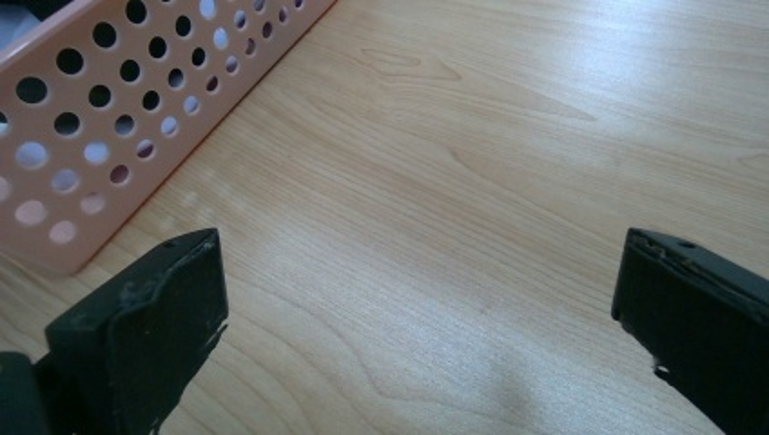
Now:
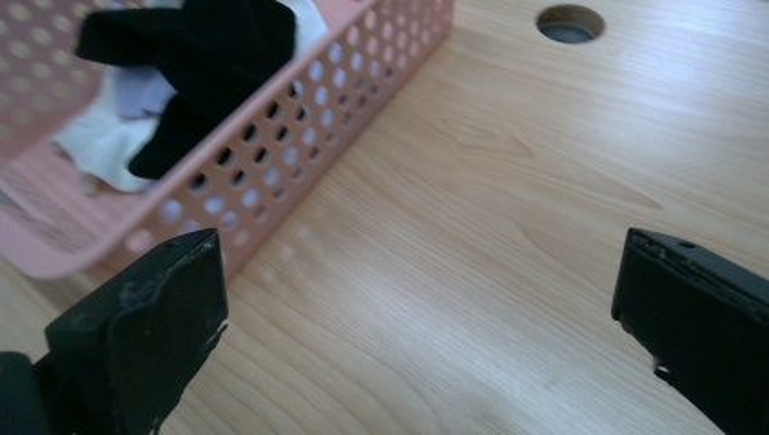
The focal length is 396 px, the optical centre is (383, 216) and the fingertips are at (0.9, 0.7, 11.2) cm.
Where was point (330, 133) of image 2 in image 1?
[235, 71]
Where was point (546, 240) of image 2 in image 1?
[477, 160]
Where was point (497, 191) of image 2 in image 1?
[423, 115]
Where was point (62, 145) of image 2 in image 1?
out of view
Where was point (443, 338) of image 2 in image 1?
[368, 273]
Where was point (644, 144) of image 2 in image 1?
[578, 60]
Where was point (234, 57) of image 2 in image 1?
out of view
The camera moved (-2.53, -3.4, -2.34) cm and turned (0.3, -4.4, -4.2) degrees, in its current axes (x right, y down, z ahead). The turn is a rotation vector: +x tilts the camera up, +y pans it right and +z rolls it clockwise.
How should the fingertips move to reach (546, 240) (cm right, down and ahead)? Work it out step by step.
Match in image 1: (477, 160)
Lens distortion: small
Corrected for the turn = (477, 160) rotated by (-0.3, 4.4, 4.2) degrees = (514, 169)
Disparity in y = 169 - 240 = -71 px
Pixels from centre = 169 - 216 = -47 px
Depth = (focal length × move down - pixels from centre × move ahead) / disparity = (396 × (-3.4) - (-47) × (-2.34)) / (-71) = (-1346.4 - 109.98) / (-71) = -1456.38 / (-71) = 20.5 cm
Right of the camera = (x - centre x) × depth / focal length = (546 - 383) × 20.5 / 396 = 8.4 cm
Down from the camera = (y - centre y) × depth / focal length = (240 - 216) × 20.5 / 396 = 1.2 cm
From the fingertips = (right, down, depth) - fingertips = (8.4, 1.2, 20.5) - (0.9, 0.7, 11.2) = (7.5, 0.5, 9.3) cm
Between the fingers? no
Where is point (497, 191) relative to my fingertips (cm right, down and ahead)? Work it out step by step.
Match in image 1: (423, 115)
Lens distortion: small
Corrected for the turn = (423, 115) rotated by (-0.3, 4.4, 4.2) degrees = (461, 120)
Disparity in y = 120 - 191 = -71 px
Pixels from centre = 120 - 216 = -96 px
Depth = (focal length × move down - pixels from centre × move ahead) / disparity = (396 × (-3.4) - (-96) × (-2.34)) / (-71) = (-1346.4 - 224.64) / (-71) = -1571.04 / (-71) = 22.1 cm
Right of the camera = (x - centre x) × depth / focal length = (497 - 383) × 22.1 / 396 = 6.4 cm
Down from the camera = (y - centre y) × depth / focal length = (191 - 216) × 22.1 / 396 = -1.4 cm
From the fingertips = (right, down, depth) - fingertips = (6.4, -1.4, 22.1) - (0.9, 0.7, 11.2) = (5.5, -2.1, 10.9) cm
Between the fingers? no
